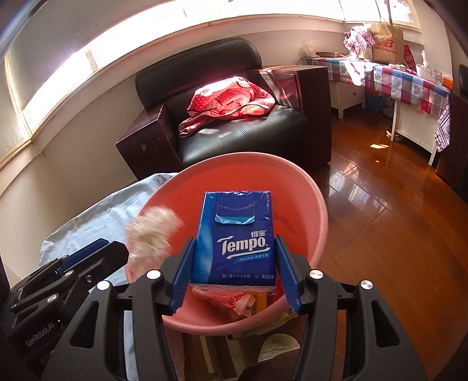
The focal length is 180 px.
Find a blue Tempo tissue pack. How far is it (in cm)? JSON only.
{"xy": [237, 234], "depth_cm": 11.4}
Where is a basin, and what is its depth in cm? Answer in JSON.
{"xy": [316, 199], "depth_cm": 15.3}
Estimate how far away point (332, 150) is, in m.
0.986
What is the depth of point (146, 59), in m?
0.826
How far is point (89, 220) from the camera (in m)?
0.331
